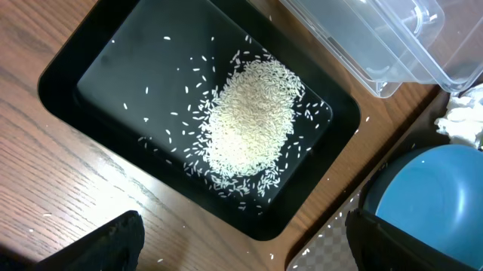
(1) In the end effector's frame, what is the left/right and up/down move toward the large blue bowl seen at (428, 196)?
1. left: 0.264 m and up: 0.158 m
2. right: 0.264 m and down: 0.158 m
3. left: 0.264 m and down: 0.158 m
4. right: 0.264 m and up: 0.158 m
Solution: 2
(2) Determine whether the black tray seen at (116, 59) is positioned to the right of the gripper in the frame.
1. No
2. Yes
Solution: 1
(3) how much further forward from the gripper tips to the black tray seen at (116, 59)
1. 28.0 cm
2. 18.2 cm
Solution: 2
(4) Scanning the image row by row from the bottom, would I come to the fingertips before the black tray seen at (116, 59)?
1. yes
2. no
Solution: 1
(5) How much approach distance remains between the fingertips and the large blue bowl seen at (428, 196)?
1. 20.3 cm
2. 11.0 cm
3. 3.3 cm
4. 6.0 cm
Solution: 1
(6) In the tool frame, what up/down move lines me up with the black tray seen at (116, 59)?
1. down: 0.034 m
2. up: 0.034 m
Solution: 2
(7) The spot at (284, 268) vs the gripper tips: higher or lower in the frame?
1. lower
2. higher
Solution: 1
